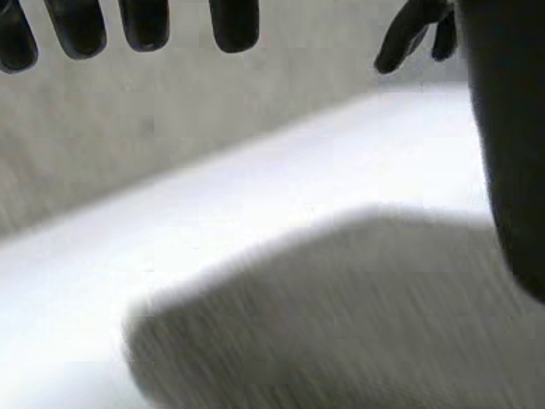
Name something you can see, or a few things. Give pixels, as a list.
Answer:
- towel [426, 399]

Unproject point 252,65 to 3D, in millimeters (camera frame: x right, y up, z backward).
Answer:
(-30, 207, -819)

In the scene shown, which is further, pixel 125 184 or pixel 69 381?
pixel 125 184

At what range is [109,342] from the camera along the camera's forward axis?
0.38m

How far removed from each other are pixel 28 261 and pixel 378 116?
541mm

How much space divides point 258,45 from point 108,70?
23.9cm

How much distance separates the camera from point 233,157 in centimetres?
76.9

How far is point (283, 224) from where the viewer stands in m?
0.52

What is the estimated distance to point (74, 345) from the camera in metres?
0.38

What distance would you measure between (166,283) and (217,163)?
339 millimetres

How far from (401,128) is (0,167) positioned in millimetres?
520

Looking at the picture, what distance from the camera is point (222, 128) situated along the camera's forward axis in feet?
2.63

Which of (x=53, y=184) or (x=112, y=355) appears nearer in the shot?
(x=112, y=355)

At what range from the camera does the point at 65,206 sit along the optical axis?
2.219 feet

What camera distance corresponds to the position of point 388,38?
11.71 inches

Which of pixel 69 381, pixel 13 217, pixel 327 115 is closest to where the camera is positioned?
pixel 69 381

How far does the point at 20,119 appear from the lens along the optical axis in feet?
2.07

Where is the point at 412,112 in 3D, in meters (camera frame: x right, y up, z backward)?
(0.209, 0.137, -0.834)
